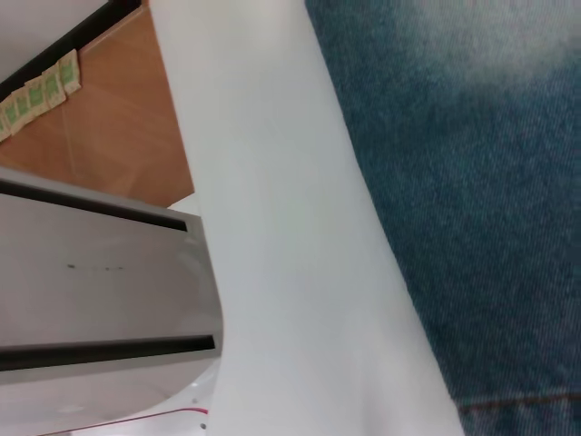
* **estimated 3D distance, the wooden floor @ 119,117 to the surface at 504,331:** 50.3 inches
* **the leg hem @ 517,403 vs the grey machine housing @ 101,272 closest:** the leg hem
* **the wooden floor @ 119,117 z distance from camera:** 52.5 inches
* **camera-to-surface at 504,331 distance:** 7.7 inches
